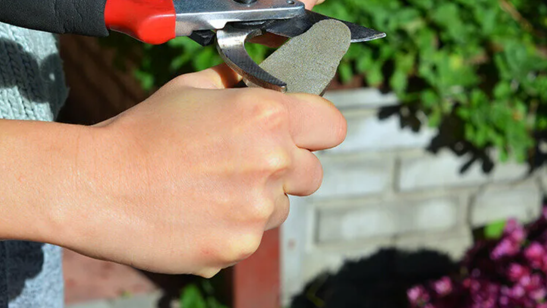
How far is the pruning shears @ <138, 10> from where the picture was taken?
0.459 meters
Measure the width of the sharpening stone @ <310, 58> from the image.
0.025 meters
If you stretched a string from the pruning shears @ <138, 10> straight to the sharpening stone @ <310, 58>, how long would it be?
0.079 meters
